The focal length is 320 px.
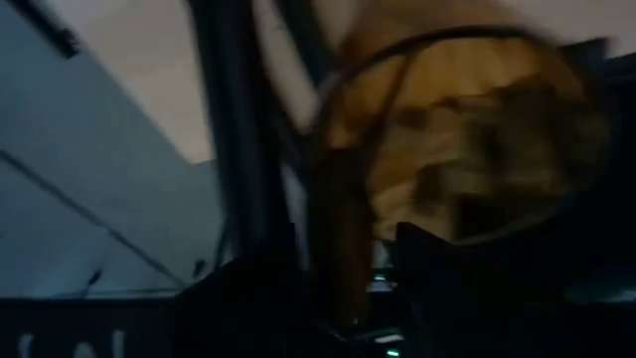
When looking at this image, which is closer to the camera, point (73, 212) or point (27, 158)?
point (27, 158)

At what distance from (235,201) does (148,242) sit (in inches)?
98.70

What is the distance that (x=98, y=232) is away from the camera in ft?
7.222

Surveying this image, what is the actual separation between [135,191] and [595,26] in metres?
2.041

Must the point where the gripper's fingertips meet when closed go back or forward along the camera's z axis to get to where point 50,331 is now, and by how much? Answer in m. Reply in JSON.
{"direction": "back", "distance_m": 0.073}

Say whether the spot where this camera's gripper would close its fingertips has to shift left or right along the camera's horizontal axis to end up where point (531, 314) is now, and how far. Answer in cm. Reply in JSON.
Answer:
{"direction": "right", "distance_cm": 2.2}

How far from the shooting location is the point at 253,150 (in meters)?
0.109

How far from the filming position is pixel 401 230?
0.099 meters

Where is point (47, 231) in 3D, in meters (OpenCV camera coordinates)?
(-1.946, 0.352, 2.273)

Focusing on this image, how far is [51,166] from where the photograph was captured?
1709 millimetres

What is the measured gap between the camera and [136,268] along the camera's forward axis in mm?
2614

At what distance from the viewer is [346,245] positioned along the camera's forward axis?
10.0 centimetres

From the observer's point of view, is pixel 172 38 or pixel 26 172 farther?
pixel 26 172

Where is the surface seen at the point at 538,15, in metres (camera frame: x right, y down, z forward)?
(0.144, -0.110, 0.210)

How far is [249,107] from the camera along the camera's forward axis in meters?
0.109

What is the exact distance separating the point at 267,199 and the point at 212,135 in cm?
3.0

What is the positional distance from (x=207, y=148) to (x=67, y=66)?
131.9 cm

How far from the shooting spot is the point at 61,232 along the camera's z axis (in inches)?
88.81

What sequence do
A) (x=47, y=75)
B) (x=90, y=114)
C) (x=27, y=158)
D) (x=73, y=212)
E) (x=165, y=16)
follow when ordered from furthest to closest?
(x=73, y=212) → (x=27, y=158) → (x=90, y=114) → (x=47, y=75) → (x=165, y=16)

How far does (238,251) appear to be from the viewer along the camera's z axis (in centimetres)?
11.1

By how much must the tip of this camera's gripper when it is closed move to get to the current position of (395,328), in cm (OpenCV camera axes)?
(7.5, 14.8, 25.5)

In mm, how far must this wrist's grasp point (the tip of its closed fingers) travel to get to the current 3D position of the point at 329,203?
17

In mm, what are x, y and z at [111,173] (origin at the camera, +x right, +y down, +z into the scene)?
(-1124, -45, 1726)

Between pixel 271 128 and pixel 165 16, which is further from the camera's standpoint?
pixel 165 16

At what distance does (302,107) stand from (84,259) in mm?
3048

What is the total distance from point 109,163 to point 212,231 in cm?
70.3

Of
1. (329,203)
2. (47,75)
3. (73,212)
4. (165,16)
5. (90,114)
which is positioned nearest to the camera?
(329,203)
